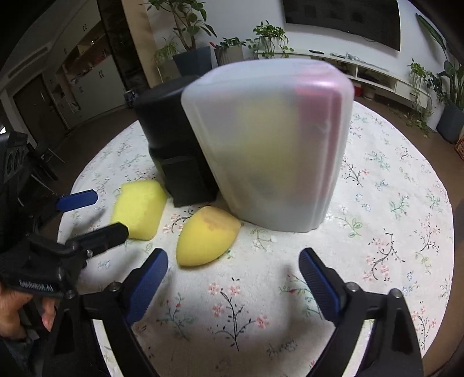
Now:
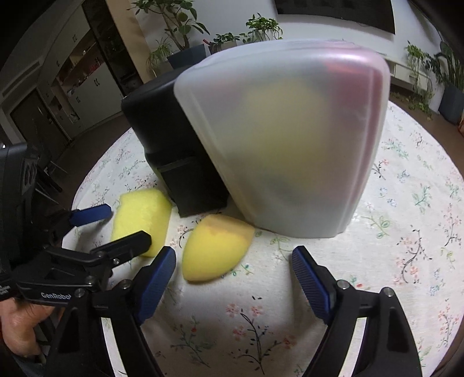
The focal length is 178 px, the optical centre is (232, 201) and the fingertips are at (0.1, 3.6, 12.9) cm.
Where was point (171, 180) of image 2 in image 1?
[169, 174]
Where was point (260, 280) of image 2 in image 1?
[240, 263]
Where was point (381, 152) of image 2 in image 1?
[362, 162]
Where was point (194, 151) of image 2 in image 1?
[192, 149]
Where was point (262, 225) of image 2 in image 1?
[244, 217]
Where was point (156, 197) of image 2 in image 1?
[154, 188]
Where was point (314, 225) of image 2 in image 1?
[288, 220]
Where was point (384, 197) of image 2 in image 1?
[360, 202]
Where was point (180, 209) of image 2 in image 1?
[175, 200]
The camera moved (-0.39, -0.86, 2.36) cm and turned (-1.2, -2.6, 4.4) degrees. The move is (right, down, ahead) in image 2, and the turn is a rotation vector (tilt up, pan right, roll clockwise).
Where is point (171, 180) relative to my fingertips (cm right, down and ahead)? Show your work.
Same point in image 1: (169, 174)
Lens distortion: small
Without the rotation = (169, 174) rotated by (1.2, 2.6, -4.4) degrees = (176, 175)
Parallax in x = 176 - 171 = 5 px, too small to triangulate
Depth ≈ 13.6 cm
Right of the camera ≈ -4.9 cm
Down from the camera ≈ -1.7 cm
Offset = (right, down, depth) - fingertips = (-4.9, -1.7, 13.6) - (0.1, 3.6, 12.9) = (-5.0, -5.3, 0.7) cm
Between the fingers? no
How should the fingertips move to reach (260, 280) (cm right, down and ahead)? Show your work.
Same point in image 1: (240, 263)
Lens distortion: too large to triangulate
Depth ≈ 11.8 cm
Right of the camera ≈ 2.0 cm
Down from the camera ≈ 5.7 cm
Offset = (right, down, depth) - fingertips = (2.0, 5.7, 11.8) - (0.1, 3.6, 12.9) = (1.9, 2.1, -1.1) cm
Between the fingers? maybe
